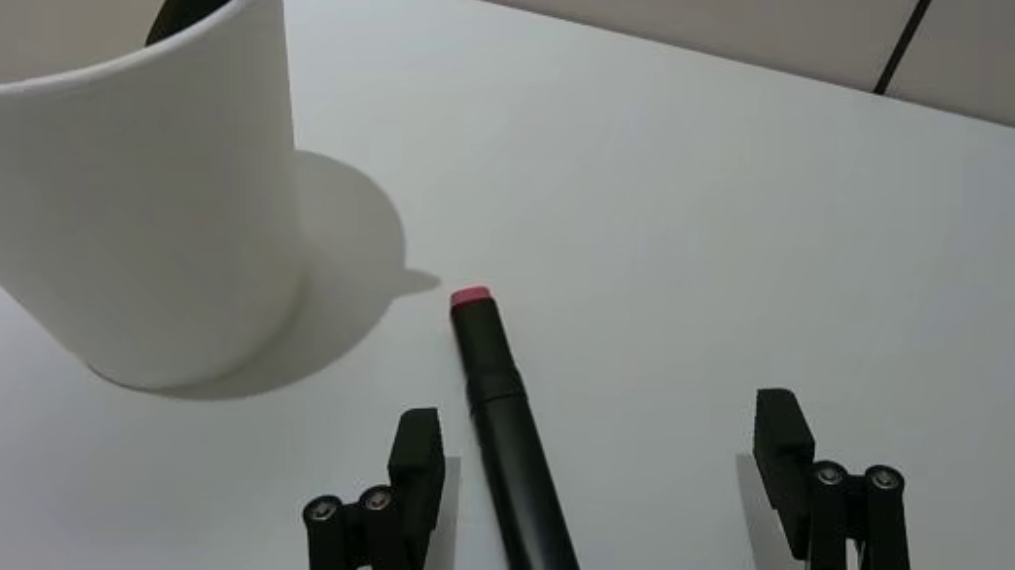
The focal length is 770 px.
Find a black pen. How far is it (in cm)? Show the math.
Pixel: (496, 442)
Endpoints: (478, 448), (538, 430)
Size in the image = sqrt((538 - 478)^2 + (448 - 430)^2) = 63 px
Physical size ≈ 1.6 cm
Depth = focal length * physical size / size in the image = 770 * 1.6 / 63 = 19.6 cm
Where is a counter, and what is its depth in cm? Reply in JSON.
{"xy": [897, 298], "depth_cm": 25.4}
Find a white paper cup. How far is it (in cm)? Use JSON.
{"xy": [129, 121], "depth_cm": 12.7}
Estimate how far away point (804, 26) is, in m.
0.31
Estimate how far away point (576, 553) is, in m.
0.19
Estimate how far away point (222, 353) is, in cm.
19.9
